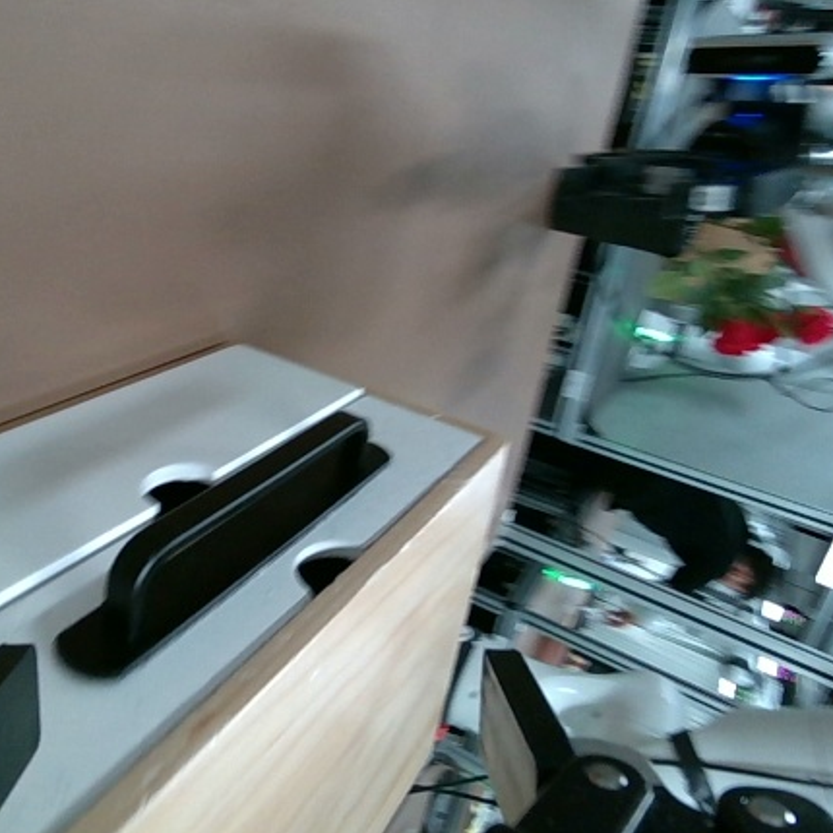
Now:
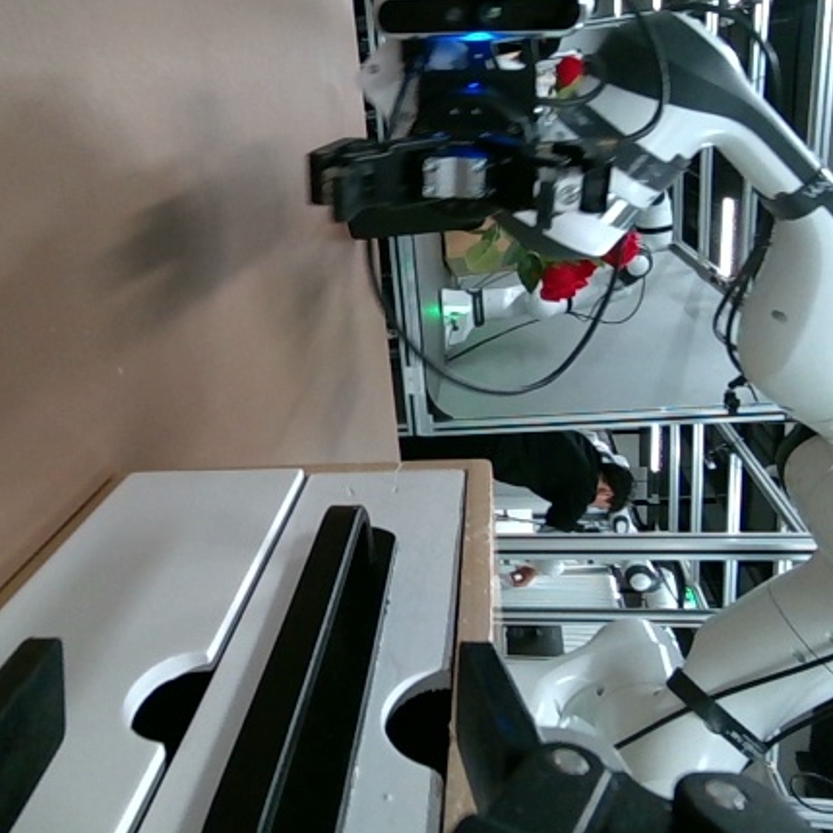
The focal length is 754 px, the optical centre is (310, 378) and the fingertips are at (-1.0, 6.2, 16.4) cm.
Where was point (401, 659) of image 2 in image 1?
[338, 530]
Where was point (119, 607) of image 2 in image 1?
[174, 424]
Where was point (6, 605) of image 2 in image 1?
[94, 399]
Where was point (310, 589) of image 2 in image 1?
[285, 452]
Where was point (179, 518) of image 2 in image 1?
[252, 387]
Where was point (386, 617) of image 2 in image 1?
[346, 502]
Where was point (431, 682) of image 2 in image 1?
[347, 552]
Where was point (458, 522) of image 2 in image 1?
[447, 468]
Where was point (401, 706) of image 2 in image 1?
[320, 557]
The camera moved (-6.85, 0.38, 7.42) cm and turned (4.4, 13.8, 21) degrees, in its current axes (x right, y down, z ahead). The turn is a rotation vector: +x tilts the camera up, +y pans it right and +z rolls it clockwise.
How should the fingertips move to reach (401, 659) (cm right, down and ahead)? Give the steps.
Same point in image 1: (338, 530)
Lens distortion: small
Without the rotation = (338, 530) rotated by (-4.4, -13.8, -21) degrees = (223, 605)
Shift in x = 223 − 401 = -178 px
Pixels from centre = 223 − 310 = -87 px
Depth = (focal length × move right − pixels from centre × move ahead) ÷ shift = (754 × (-6.85) − (-87) × 7.42) ÷ (-178) = (-5164.9 − (-645.54)) ÷ (-178) = -4519.36 ÷ (-178) = 25.4 cm
Right of the camera = (x − centre x) × depth ÷ focal length = (401 − 310) × 25.4 ÷ 754 = 3.1 cm
Down from the camera = (y − centre y) × depth ÷ focal length = (659 − 378) × 25.4 ÷ 754 = 9.5 cm
Offset = (right, down, depth) − fingertips = (3.1, 9.5, 25.4) − (-1.0, 6.2, 16.4) = (4.1, 3.3, 9.0) cm
If I closed now, would that point be between the fingertips? no
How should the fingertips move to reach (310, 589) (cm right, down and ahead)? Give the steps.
Same point in image 1: (285, 452)
Lens distortion: small
Without the rotation = (285, 452) rotated by (-4.4, -13.8, -21) degrees = (142, 552)
Shift in x = 142 − 310 = -168 px
Pixels from centre = 142 − 310 = -168 px
Depth = (focal length × move right − pixels from centre × move ahead) ÷ shift = (754 × (-6.85) − (-168) × 7.42) ÷ (-168) = (-5164.9 − (-1246.56)) ÷ (-168) = -3918.34 ÷ (-168) = 23.3 cm
Right of the camera = (x − centre x) × depth ÷ focal length = (310 − 310) × 23.3 ÷ 754 = 0.0 cm
Down from the camera = (y − centre y) × depth ÷ focal length = (589 − 378) × 23.3 ÷ 754 = 6.5 cm
Offset = (right, down, depth) − fingertips = (0.0, 6.5, 23.3) − (-1.0, 6.2, 16.4) = (1.0, 0.3, 6.9) cm
If I closed now, would that point be between the fingertips? no
